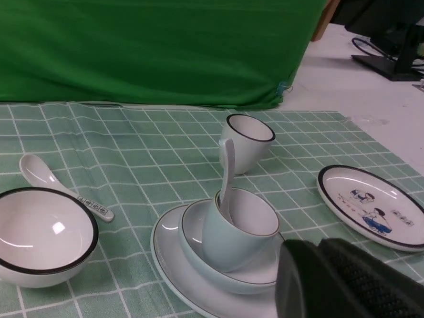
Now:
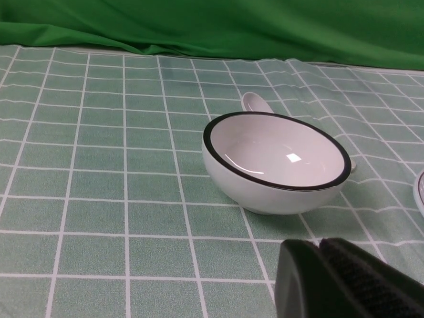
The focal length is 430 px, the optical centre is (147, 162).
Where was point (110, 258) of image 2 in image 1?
out of view
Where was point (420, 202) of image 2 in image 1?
[153, 247]
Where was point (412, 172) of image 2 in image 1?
[156, 213]
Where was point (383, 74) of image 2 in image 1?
[147, 111]
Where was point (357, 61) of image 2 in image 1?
[127, 100]
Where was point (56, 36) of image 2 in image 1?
out of view
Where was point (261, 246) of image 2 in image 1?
[30, 315]
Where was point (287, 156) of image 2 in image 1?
[53, 226]
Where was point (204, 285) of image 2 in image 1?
out of view
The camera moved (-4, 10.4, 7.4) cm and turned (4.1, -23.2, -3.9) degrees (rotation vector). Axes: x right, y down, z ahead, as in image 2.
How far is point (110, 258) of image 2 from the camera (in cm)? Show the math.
Match in image 1: out of view, so can't triangulate
Depth by eye ≈ 29.9 cm
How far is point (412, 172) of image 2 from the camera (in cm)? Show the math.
Match in image 1: (156, 213)
Lens distortion: small
Without the rotation = (156, 213) rotated by (-4.1, 23.2, 3.9) degrees = (338, 258)
Parallax in y = 258 − 172 = 86 px
Pixels from centre = 258 − 162 = 96 px
Depth = (focal length × move down − pixels from centre × move ahead) / parallax = (430 × 10.4 − 96 × 7.4) / 86 = (4472 − 710.4) / 86 = 3761.6 / 86 = 43.7 cm
